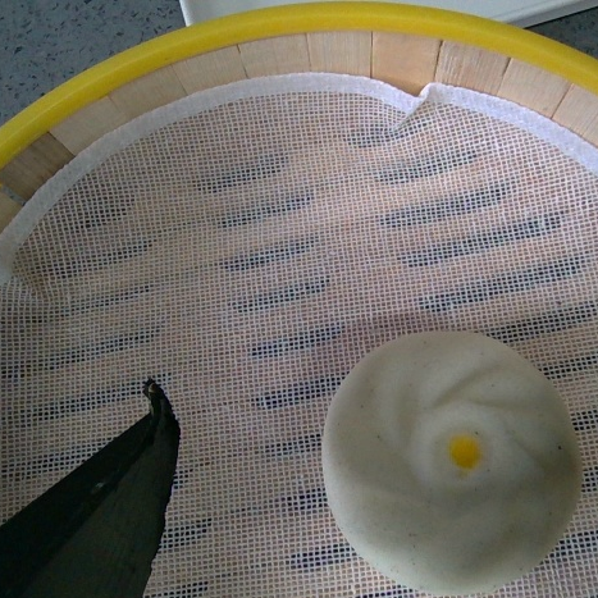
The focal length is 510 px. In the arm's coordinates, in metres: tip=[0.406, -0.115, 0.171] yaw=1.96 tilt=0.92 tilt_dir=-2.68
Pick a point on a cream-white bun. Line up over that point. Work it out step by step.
Cream-white bun: pixel (453, 462)
Going straight down, the gripper lands at: (383, 423)
Error right in the picture ~ 0.013 m
Error up in the picture ~ -0.008 m
Picture right, in the arm's axes = (cos(yaw), sin(yaw)) = (cos(1.96), sin(1.96)) = (-0.379, 0.925)
Picture up, in the arm's axes = (-sin(yaw), cos(yaw)) = (-0.925, -0.379)
Move = error right * picture right + error up * picture up = 0.013 * (-0.379, 0.925) + (-0.008) * (-0.925, -0.379) = (0.002, 0.015) m
New position = tip + move = (0.406, -0.115) + (0.002, 0.015) = (0.408, -0.100) m
Length of the move = sqrt(0.002**2 + 0.015**2) = 0.015 m
Lined up before the move (within 0.02 m)? 0.015 < 0.02, so yes
